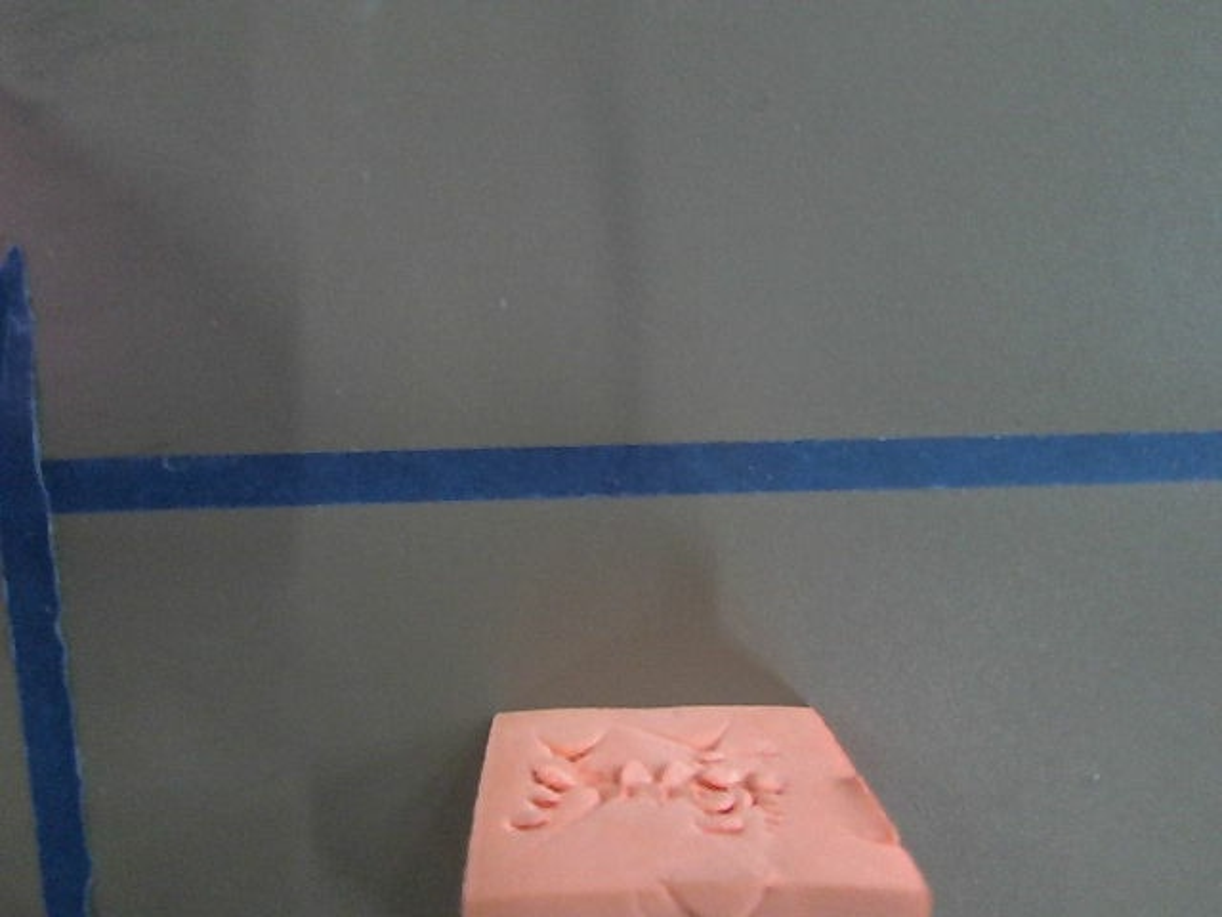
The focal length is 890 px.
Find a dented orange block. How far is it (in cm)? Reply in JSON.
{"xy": [676, 810], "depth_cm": 13.4}
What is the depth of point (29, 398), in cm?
15.5
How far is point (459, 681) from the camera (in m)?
0.167
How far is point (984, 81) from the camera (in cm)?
15.9
